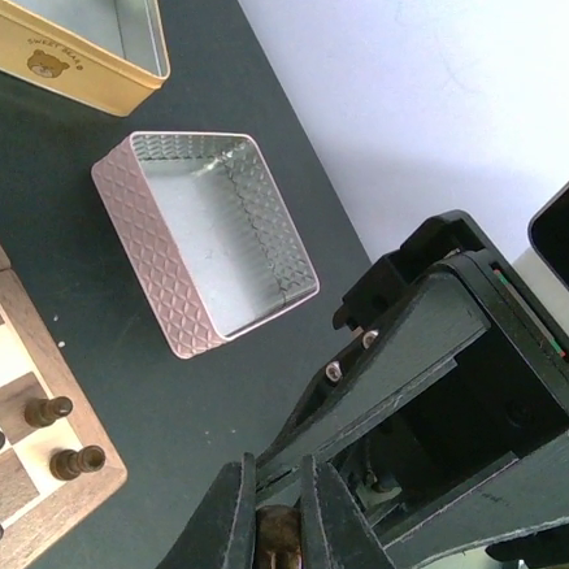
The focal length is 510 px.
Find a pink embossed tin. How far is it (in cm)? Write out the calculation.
Location: (204, 233)
Endpoints: (161, 132), (251, 329)
Apparent size = √((251 − 161)² + (329 − 132)²) = 217 px
Physical size ≈ 18.8 cm
Distance from the camera = focal length × physical size ÷ apparent size = 510 × 18.8 ÷ 217 = 44.2 cm
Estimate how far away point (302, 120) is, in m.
0.772
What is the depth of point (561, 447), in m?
0.115
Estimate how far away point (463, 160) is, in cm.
69.4
